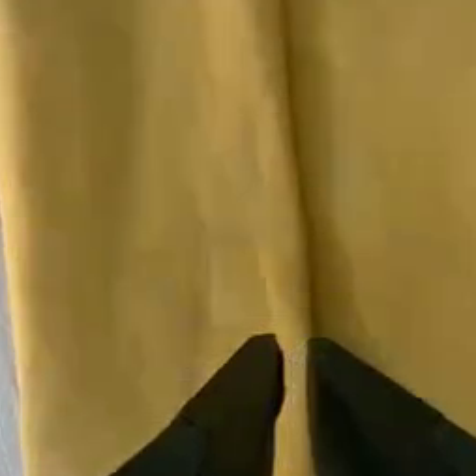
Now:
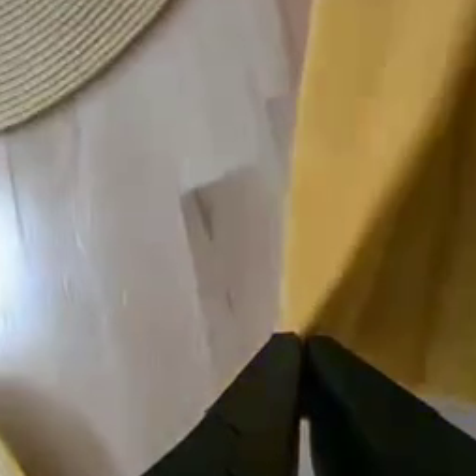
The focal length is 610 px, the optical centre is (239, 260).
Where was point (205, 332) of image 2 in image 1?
out of view
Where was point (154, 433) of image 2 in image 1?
out of view
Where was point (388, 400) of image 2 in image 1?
on the gripper
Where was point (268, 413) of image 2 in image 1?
on the gripper
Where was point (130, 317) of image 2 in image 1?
out of view
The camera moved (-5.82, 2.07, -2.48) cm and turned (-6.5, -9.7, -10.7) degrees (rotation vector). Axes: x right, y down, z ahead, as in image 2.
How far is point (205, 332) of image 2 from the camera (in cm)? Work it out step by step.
Same point in image 1: out of view, so can't triangulate
Depth by eye ~ 22.9 cm
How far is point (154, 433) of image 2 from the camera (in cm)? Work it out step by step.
Same point in image 1: out of view, so can't triangulate
Depth by eye ~ 23.7 cm
